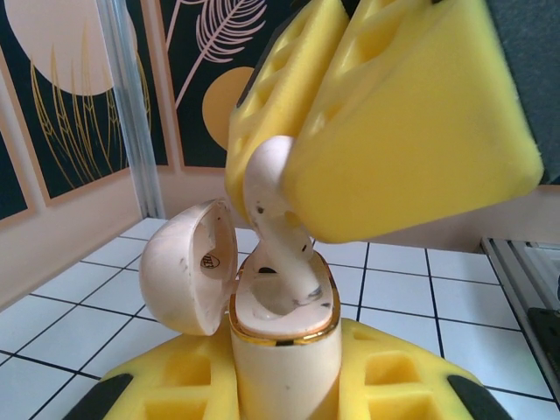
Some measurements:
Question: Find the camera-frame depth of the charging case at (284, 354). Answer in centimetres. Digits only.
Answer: 5.8

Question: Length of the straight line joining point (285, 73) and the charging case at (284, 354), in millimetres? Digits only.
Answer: 59

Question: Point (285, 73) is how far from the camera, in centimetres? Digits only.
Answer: 7.9

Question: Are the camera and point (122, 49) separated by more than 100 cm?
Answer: no

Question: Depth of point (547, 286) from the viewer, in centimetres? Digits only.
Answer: 50.6

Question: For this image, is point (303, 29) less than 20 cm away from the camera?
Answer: yes

